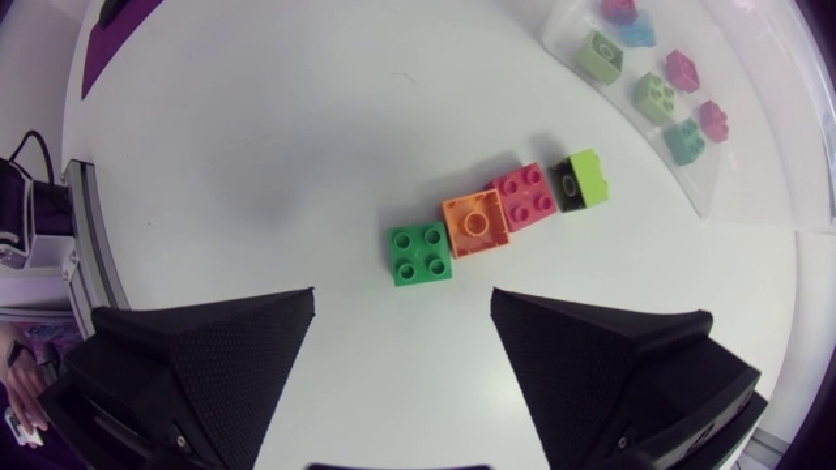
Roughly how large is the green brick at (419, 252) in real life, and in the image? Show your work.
True size ~ 3.2 cm
Opposite edges: (389, 257), (449, 249)
Size in pixels = sqrt((449 - 389)**2 + (257 - 249)**2) = 61 px
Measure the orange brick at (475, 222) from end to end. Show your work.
True size ~ 3.1 cm
Opposite edges: (449, 230), (503, 215)
Size in pixels = sqrt((503 - 449)**2 + (230 - 215)**2) = 56 px
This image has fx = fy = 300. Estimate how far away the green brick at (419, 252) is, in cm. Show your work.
Depth = focal length * true size / size in pixels = 300 * 3.2 / 61 = 15.7 cm
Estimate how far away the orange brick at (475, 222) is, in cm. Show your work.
Depth = focal length * true size / size in pixels = 300 * 3.1 / 56 = 16.6 cm
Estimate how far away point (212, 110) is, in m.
0.187
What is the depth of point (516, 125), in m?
0.179
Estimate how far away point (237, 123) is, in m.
0.185
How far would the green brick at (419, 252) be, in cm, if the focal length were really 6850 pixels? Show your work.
Depth = focal length * true size / size in pixels = 6850 * 3.2 / 61 = 359.3 cm
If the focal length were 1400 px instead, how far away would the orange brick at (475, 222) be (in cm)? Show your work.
Depth = focal length * true size / size in pixels = 1400 * 3.1 / 56 = 77.5 cm
